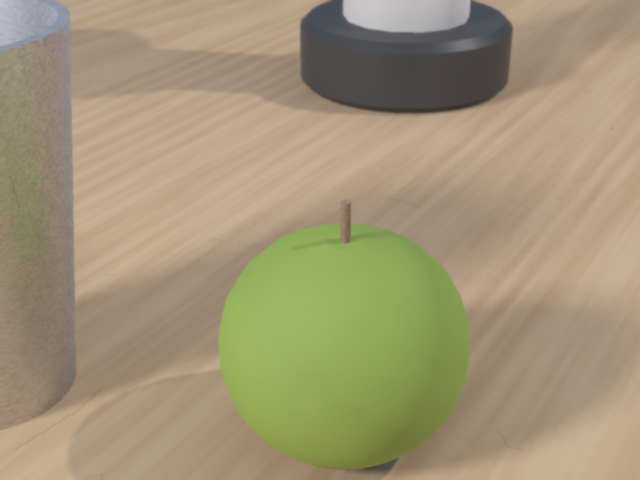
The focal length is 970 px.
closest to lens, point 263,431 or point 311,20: point 263,431
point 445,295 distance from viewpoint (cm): 22.5
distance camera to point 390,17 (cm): 47.0
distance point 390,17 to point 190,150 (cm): 12.2
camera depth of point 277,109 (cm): 47.6
